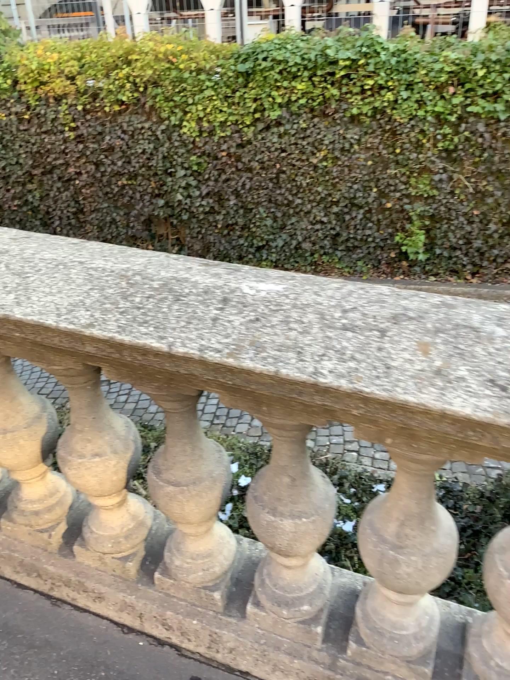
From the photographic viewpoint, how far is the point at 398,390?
79 cm

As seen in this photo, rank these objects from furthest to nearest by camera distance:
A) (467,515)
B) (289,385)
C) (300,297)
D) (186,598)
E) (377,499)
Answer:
1. (467,515)
2. (186,598)
3. (377,499)
4. (300,297)
5. (289,385)

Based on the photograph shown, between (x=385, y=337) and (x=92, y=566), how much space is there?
1.13 metres

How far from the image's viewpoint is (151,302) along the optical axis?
3.29ft

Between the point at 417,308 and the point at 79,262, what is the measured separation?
66 cm

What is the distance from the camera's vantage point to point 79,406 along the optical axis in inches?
52.7

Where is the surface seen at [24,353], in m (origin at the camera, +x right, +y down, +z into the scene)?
(-0.49, 0.04, 1.21)

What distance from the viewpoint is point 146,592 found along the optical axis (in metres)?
1.51

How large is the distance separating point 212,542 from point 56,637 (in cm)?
55

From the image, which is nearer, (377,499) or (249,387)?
(249,387)

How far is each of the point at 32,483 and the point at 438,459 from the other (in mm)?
1128

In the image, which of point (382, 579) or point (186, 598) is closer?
point (382, 579)

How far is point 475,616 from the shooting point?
1.26 m

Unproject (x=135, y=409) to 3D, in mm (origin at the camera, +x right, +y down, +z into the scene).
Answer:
(-930, 601, 4426)

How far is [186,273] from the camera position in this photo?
1.09 metres

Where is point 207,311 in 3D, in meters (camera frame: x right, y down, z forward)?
(-0.08, -0.04, 0.98)

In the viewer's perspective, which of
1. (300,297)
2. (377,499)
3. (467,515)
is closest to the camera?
(300,297)

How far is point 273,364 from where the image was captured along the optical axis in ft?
2.82

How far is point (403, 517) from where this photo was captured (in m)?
1.11

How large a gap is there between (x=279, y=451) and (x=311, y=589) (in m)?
0.44

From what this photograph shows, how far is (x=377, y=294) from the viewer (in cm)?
100

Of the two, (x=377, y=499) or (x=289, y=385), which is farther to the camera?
(x=377, y=499)

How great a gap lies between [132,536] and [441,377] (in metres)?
1.05
